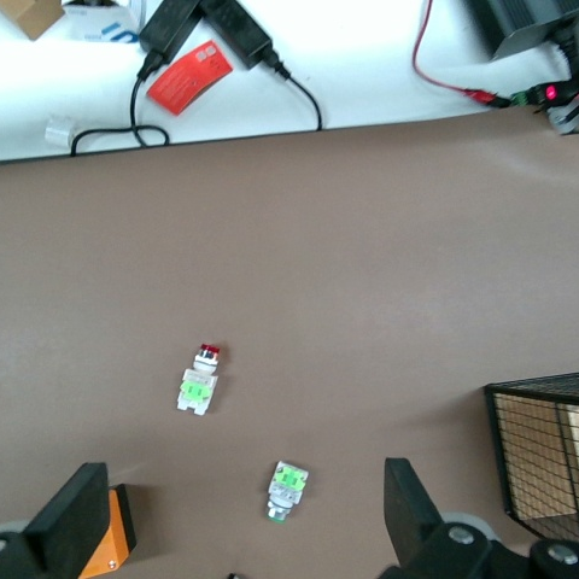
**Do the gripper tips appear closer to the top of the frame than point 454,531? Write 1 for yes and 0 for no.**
1.

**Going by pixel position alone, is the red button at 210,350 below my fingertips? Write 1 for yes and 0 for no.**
0.

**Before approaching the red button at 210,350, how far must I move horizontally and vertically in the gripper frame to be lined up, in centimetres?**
Left: 7.4 cm; down: 4.1 cm.

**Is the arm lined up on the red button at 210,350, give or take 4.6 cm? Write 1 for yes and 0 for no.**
0

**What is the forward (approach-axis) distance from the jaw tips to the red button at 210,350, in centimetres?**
40.5 cm.

